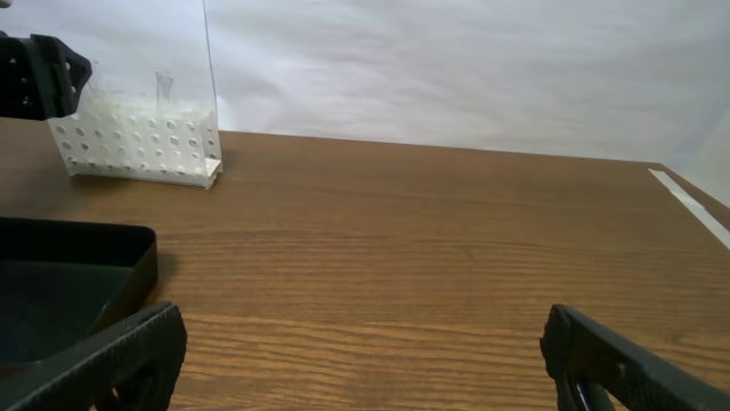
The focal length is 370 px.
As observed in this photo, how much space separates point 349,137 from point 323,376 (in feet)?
1.43

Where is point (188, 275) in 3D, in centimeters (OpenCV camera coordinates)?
(-15.8, 6.0, 33.8)

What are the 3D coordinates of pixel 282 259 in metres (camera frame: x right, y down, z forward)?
(-0.080, 0.050, 0.368)

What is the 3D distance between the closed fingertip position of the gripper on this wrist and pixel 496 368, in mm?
230

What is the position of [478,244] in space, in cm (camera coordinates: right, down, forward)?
(12.9, 4.0, 41.7)

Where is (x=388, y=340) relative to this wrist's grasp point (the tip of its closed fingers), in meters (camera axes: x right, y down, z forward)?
(0.020, 0.074, 0.198)

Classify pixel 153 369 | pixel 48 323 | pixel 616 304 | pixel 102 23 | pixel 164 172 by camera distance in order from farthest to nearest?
pixel 102 23 → pixel 164 172 → pixel 616 304 → pixel 48 323 → pixel 153 369

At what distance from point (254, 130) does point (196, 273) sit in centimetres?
33.2

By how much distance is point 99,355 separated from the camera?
0.235 ft

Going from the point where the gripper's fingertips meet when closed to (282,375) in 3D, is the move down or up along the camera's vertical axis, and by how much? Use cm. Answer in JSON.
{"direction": "down", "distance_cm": 8.7}

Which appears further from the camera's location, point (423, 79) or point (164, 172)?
point (423, 79)

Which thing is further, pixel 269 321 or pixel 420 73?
pixel 420 73

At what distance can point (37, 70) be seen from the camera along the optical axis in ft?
1.04

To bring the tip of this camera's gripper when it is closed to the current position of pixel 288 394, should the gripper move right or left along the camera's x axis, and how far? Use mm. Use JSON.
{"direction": "left", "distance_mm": 51}

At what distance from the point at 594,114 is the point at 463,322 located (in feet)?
1.64

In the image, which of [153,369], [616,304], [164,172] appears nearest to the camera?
[153,369]

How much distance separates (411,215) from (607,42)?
0.42m

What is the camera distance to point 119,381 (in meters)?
0.07

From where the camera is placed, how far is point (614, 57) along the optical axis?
1.889ft

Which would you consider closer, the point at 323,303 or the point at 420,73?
the point at 323,303

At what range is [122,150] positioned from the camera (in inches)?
17.49

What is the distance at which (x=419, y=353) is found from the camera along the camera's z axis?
0.29m

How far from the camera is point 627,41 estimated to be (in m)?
0.56

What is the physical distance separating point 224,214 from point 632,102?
0.66 m

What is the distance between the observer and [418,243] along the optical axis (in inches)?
16.11

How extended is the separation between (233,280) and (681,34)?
71.9 centimetres

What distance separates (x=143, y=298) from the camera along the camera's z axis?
30.1 cm
